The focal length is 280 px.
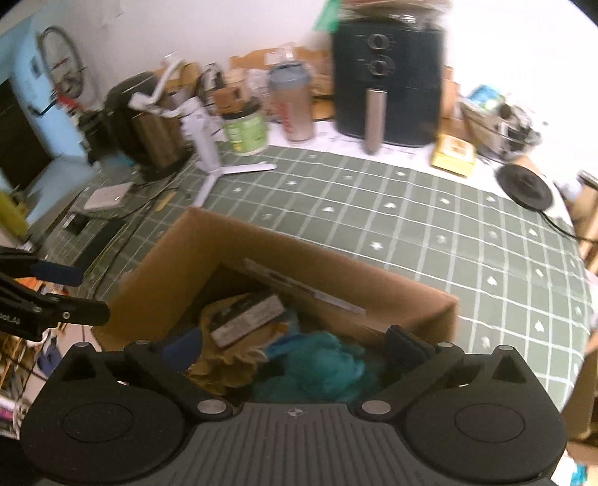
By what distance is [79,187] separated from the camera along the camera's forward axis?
7.291 feet

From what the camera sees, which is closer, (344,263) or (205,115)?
(344,263)

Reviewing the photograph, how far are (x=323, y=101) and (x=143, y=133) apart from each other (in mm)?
517

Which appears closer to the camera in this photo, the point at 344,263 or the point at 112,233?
the point at 344,263

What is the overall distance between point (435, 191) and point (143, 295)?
50.0 cm

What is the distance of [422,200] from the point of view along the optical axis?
464mm

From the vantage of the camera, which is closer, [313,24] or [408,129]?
[408,129]

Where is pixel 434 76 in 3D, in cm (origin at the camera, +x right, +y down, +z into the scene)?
(27.5, -36.5, 41.8)

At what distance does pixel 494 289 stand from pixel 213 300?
39.2cm

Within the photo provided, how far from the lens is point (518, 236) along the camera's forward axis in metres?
0.384

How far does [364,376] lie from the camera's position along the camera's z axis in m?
0.228

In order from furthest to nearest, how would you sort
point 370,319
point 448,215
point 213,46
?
point 213,46
point 448,215
point 370,319

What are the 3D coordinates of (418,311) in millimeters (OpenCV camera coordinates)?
(96, 40, 202)

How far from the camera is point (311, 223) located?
1.515ft

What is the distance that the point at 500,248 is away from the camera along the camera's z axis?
37.7 centimetres

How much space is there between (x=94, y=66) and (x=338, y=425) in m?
2.247

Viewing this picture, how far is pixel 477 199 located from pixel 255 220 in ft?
1.392

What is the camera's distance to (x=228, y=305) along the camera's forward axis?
306 millimetres

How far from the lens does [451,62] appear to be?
1.882 feet

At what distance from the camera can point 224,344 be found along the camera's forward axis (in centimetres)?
25.0

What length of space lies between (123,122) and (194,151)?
239 millimetres

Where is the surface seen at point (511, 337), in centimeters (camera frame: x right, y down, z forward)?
(29.9, 10.7, 29.3)

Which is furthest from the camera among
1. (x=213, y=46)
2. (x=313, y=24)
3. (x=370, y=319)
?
(x=213, y=46)
